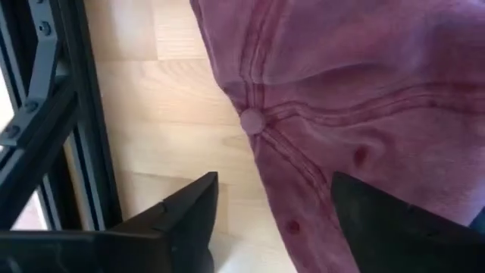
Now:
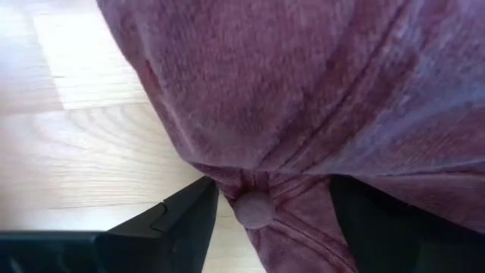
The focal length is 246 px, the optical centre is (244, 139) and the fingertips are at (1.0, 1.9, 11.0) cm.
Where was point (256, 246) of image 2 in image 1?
[252, 147]
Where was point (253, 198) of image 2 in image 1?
[251, 112]
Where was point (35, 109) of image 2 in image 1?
[143, 57]
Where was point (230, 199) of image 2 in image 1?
[239, 112]
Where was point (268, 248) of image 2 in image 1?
[260, 151]
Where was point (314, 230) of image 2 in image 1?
[295, 149]
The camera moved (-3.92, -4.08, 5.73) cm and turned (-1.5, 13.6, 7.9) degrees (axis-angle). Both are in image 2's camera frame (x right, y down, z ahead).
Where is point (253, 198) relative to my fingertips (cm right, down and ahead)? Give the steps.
In image 1: (251, 112)
Lens distortion: small
Without the rotation = (251, 112) rotated by (1.5, -13.6, -7.9) degrees = (188, 108)
Disparity in y = 108 - 198 = -90 px
Pixels from centre = 108 - 139 = -31 px
Depth = (focal length * move down - pixels from centre * move ahead) / disparity = (246 * (-4.08) - (-31) * 5.73) / (-90) = (-1003.68 - (-177.63)) / (-90) = -826.05 / (-90) = 9.2 cm
Right of the camera = (x - centre x) * depth / focal length = (253 - 244) * 9.2 / 246 = 0.3 cm
Down from the camera = (y - centre y) * depth / focal length = (198 - 139) * 9.2 / 246 = 2.2 cm
Offset = (right, down, depth) - fingertips = (0.3, 2.2, 9.2) - (1.0, 1.9, 11.0) = (-0.7, 0.3, -1.8) cm
If I closed now, would that point be between the fingertips? yes
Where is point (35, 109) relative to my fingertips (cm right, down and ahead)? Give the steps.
In image 1: (143, 57)
Lens distortion: small
Without the rotation = (143, 57) rotated by (1.5, -13.6, -7.9) degrees = (51, 58)
Disparity in y = 58 - 109 = -51 px
Pixels from centre = 58 - 139 = -81 px
Depth = (focal length * move down - pixels from centre * move ahead) / disparity = (246 * (-4.08) - (-81) * 5.73) / (-51) = (-1003.68 - (-464.13)) / (-51) = -539.55 / (-51) = 10.6 cm
Right of the camera: about -9.2 cm
Down from the camera: about -1.3 cm
Offset = (right, down, depth) - fingertips = (-9.2, -1.3, 10.6) - (1.0, 1.9, 11.0) = (-10.2, -3.2, -0.4) cm
If I closed now, would that point be between the fingertips? no
